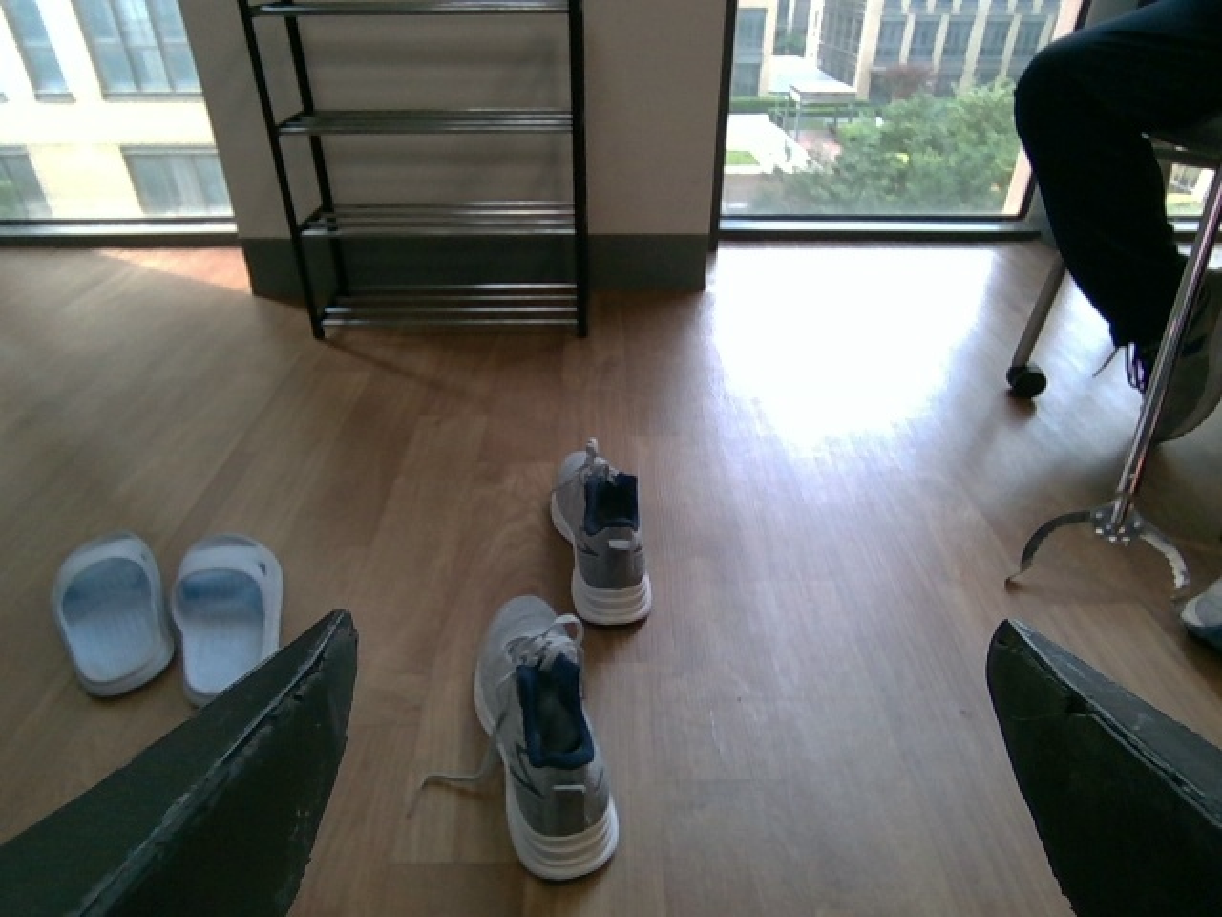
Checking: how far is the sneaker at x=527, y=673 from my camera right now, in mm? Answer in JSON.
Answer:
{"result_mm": 541}
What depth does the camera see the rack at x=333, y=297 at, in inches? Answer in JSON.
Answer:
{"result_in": 60.7}
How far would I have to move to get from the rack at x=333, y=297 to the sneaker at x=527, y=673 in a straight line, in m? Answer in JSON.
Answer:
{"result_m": 1.226}
